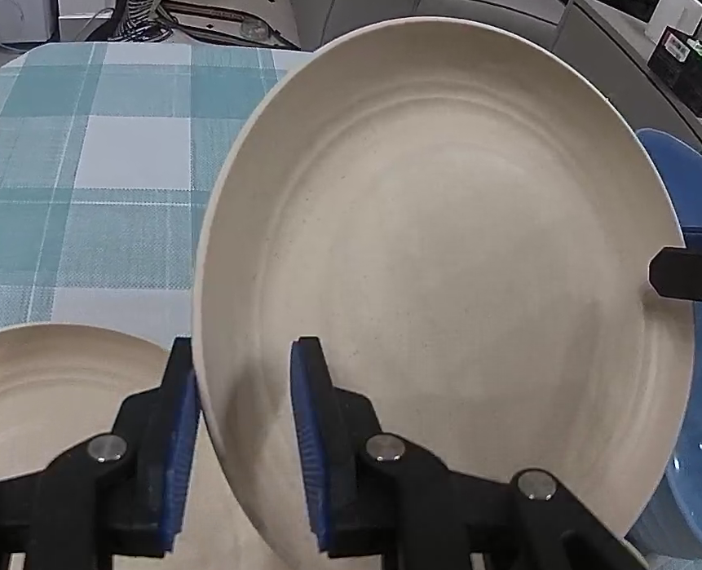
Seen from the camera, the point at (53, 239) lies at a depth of 25.2 cm.
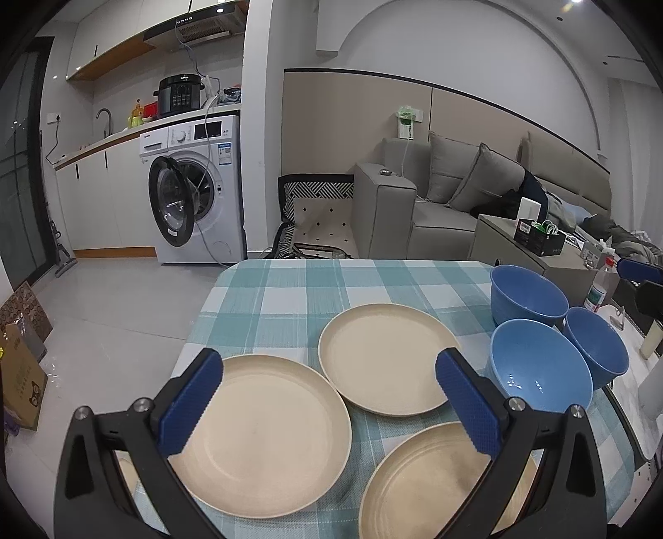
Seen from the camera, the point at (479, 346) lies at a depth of 34.7 cm.
